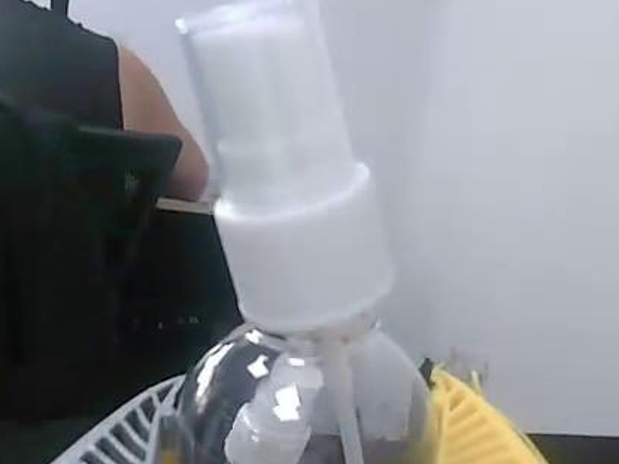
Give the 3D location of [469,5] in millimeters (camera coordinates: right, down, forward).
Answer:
(316, -449, 1385)

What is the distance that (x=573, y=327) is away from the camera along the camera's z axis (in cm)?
102.1

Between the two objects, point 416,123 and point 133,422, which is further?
point 416,123

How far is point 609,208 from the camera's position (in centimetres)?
97.9

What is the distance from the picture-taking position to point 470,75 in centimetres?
136.6

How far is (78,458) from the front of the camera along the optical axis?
3.86 inches

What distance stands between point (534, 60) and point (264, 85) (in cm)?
117.5

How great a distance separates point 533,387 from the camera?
1096 mm

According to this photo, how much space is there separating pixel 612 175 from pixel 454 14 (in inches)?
23.86

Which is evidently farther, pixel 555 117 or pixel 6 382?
pixel 555 117

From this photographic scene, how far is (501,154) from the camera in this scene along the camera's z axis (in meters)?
1.24

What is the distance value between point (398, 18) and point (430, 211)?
41.6 cm

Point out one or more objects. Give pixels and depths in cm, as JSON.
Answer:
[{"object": "pale wall", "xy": [603, 185], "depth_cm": 99.4}]

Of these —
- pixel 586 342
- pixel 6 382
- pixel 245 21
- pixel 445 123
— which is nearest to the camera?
pixel 245 21

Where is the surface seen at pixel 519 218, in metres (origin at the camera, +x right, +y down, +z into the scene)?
(0.359, -0.022, 1.174)

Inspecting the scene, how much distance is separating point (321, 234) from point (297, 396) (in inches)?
1.02

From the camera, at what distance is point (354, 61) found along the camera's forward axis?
5.155ft

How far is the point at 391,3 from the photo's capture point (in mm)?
1487
